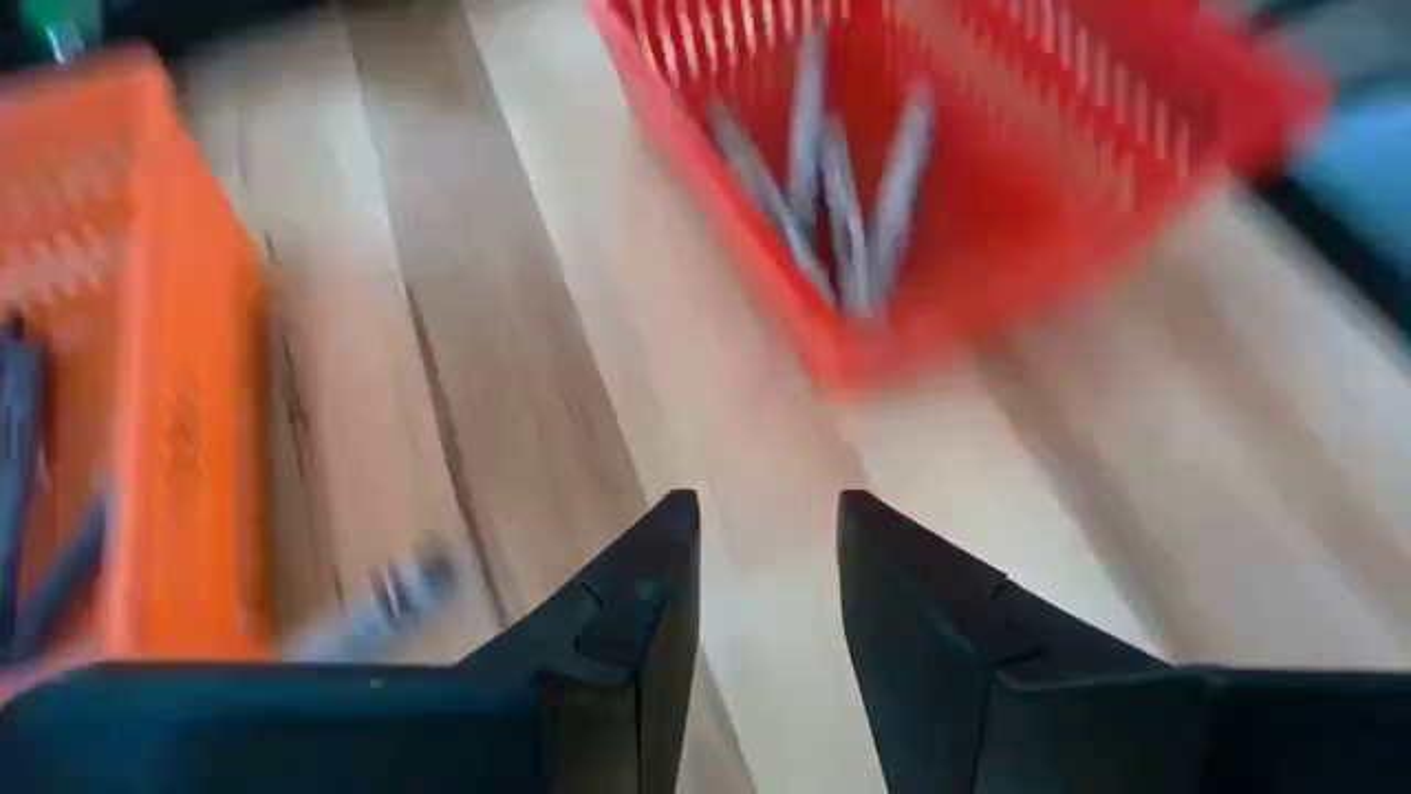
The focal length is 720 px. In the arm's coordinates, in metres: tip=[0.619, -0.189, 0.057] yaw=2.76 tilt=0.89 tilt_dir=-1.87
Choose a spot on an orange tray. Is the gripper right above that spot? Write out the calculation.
Orange tray: at (80, 201)
Spot straight below the gripper: (783, 617)
Error right in the image ≈ -0.179 m
Error up in the image ≈ 0.103 m
Image right, in the arm's axes = (cos(yaw), sin(yaw)) = (cos(2.76), sin(2.76)) = (-0.928, 0.372)
Image up, in the arm's axes = (-sin(yaw), cos(yaw)) = (-0.372, -0.928)
Move = error right × image right + error up × image up = -0.179 × (-0.928, 0.372) + 0.103 × (-0.372, -0.928) = (0.128, -0.162) m
Target = tip + move = (0.619, -0.189) + (0.128, -0.162) = (0.747, -0.351) m
Distance to move = √(0.128² + (-0.162)²) = 0.206 m
Lined up (within 0.02 m)? 0.206 ≥ 0.02, so no
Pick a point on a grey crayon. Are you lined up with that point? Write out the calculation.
Grey crayon: at (909, 155)
Spot straight below the gripper: (783, 617)
Error right in the image ≈ 0.043 m
Error up in the image ≈ 0.125 m
Image right, in the arm's axes = (cos(yaw), sin(yaw)) = (cos(2.76), sin(2.76)) = (-0.928, 0.372)
Image up, in the arm's axes = (-sin(yaw), cos(yaw)) = (-0.372, -0.928)
Move = error right × image right + error up × image up = 0.043 × (-0.928, 0.372) + 0.125 × (-0.372, -0.928) = (-0.086, -0.100) m
Target = tip + move = (0.619, -0.189) + (-0.086, -0.100) = (0.533, -0.289) m
Distance to move = √((-0.086)² + (-0.100)²) = 0.132 m
Lined up (within 0.02 m)? 0.132 ≥ 0.02, so no
